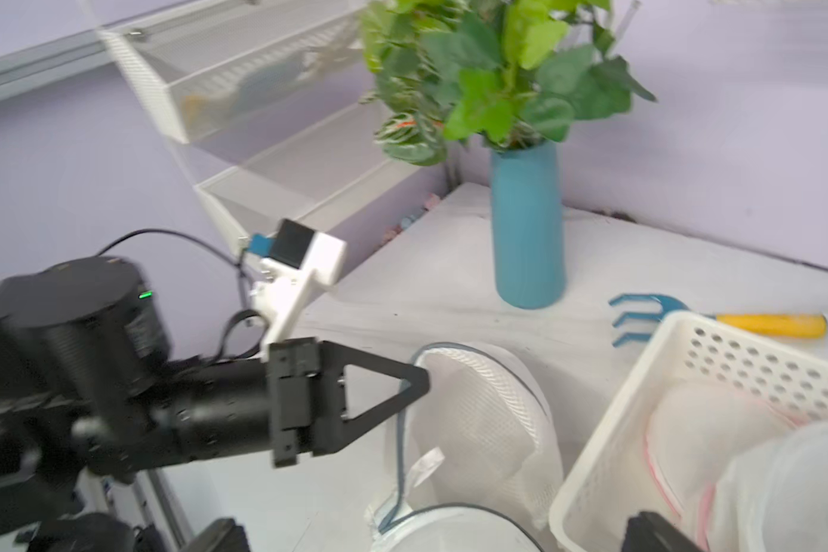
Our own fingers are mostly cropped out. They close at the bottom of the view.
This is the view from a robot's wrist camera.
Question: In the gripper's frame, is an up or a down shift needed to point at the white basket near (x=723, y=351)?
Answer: down

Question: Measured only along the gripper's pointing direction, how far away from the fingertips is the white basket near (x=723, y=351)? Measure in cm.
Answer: roughly 27.7 cm

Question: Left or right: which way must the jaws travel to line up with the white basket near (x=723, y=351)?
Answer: right

